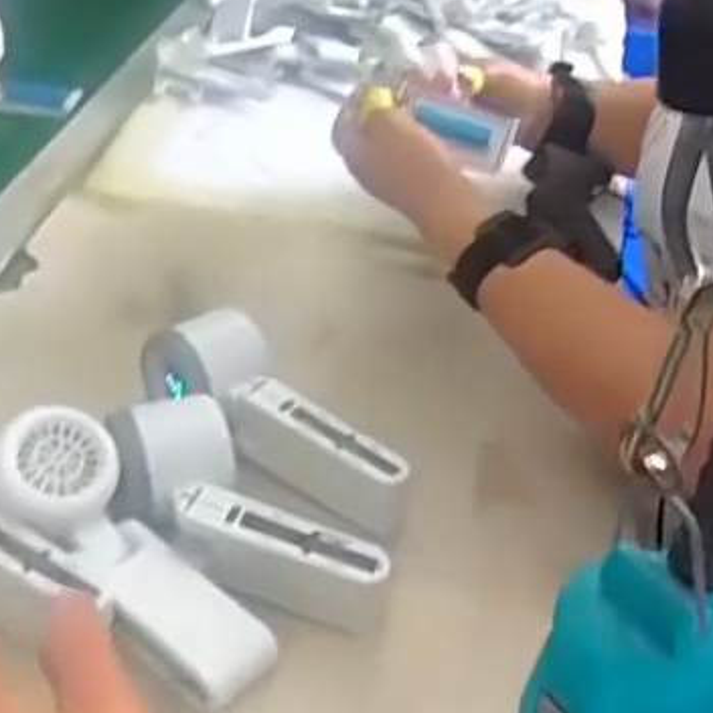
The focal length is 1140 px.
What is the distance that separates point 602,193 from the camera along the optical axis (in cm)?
86.3

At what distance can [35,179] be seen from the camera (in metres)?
0.831

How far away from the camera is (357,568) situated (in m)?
0.511

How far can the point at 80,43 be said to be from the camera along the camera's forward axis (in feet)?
5.221

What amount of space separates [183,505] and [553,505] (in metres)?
0.193

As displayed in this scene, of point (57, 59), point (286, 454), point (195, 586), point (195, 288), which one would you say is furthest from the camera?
point (57, 59)

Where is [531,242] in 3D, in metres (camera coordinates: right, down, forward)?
(0.095, -0.062, 0.613)

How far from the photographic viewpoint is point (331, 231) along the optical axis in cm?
77.8

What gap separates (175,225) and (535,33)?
21.16 inches

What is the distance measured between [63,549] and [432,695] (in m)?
0.171

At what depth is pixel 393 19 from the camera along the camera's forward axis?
1.043m

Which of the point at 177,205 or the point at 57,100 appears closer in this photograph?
the point at 177,205

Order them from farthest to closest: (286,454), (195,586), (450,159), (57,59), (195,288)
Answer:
1. (57,59)
2. (195,288)
3. (450,159)
4. (286,454)
5. (195,586)

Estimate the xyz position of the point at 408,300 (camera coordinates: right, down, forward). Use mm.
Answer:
(35, -37, 759)

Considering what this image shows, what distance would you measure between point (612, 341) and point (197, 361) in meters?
0.224

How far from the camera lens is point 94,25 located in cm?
156.6

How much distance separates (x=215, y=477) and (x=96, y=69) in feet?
3.931

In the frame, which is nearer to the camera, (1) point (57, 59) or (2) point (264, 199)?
(2) point (264, 199)

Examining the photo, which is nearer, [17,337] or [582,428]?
[582,428]

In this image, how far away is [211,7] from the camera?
1.081m

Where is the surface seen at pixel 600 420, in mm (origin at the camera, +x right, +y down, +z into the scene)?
(135, 35, 625)

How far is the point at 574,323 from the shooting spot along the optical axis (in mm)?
621

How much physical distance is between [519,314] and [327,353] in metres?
0.158
